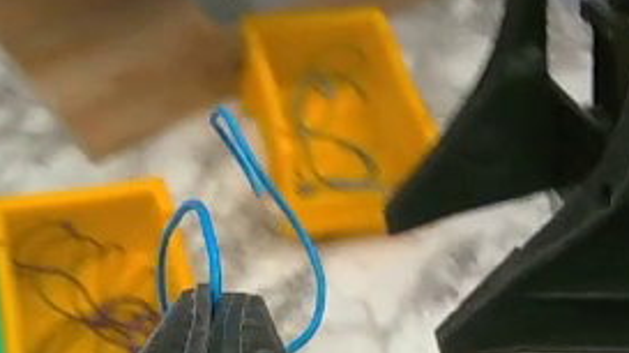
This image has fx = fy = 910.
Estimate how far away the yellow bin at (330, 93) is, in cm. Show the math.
Actual size ≈ 19.2 cm
Edges: (298, 11), (385, 230)
Apparent size = √((385 − 298)² + (230 − 11)²) = 236 px
Depth = focal length × actual size / apparent size = 910 × 19.2 / 236 = 74.0 cm
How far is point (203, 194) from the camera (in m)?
0.710
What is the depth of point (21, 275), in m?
0.618
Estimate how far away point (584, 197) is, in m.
0.295
